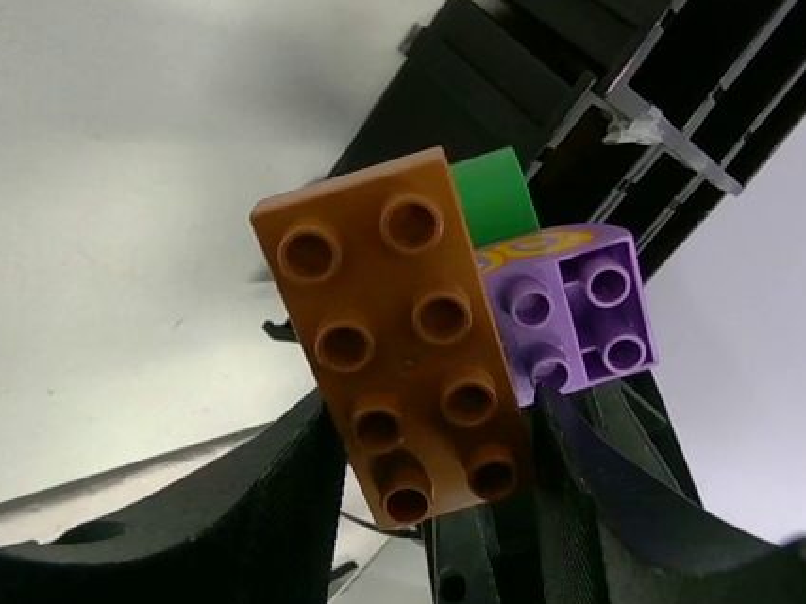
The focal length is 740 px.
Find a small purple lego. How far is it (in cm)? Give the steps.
Position in the image: (565, 285)
Edge pixels: (548, 228), (593, 384)
Apparent size = √((593 - 548)² + (384 - 228)²) = 162 px
Real size ≈ 3.6 cm
Distance from the camera = focal length · real size / apparent size = 740 · 3.6 / 162 = 16.4 cm
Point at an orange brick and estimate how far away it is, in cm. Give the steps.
Position in the image: (367, 248)
Edge pixels: (313, 369), (492, 315)
Apparent size = √((492 - 313)² + (369 - 315)²) = 187 px
Real size ≈ 3.0 cm
Distance from the camera = focal length · real size / apparent size = 740 · 3.0 / 187 = 11.9 cm
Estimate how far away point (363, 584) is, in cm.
120.9
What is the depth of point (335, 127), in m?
0.311
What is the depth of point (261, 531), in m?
0.083
